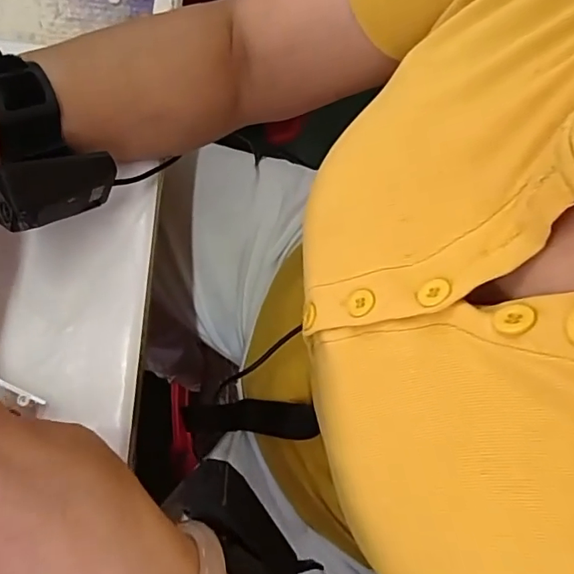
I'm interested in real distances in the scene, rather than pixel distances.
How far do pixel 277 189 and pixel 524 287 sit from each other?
1.033ft

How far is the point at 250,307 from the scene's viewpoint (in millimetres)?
482

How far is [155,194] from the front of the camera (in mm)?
327

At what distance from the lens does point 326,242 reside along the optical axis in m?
0.258

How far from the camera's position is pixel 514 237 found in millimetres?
208

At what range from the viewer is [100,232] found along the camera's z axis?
31.3cm

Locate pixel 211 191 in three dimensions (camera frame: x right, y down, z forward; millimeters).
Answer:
(-75, -92, 474)

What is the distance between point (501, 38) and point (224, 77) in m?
0.158

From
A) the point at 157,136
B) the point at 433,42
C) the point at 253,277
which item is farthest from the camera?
the point at 253,277

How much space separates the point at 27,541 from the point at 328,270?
0.174 meters

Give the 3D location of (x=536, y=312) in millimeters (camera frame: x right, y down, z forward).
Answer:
(79, 8, 195)

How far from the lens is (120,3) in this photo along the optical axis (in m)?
0.364

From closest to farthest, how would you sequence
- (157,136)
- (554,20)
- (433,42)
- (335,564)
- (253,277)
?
(554,20), (433,42), (157,136), (335,564), (253,277)

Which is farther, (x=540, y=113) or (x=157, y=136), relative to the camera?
(x=157, y=136)

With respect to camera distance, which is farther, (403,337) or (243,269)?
(243,269)

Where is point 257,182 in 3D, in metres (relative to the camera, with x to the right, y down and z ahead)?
(-0.034, -0.102, 0.490)

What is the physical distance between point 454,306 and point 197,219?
0.297 m

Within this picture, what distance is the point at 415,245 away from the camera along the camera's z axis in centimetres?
23.1

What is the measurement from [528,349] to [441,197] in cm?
6.7

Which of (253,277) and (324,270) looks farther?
(253,277)

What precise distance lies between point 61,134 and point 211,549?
0.734 ft

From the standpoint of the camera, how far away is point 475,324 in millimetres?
207

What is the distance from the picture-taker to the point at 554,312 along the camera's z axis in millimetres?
190
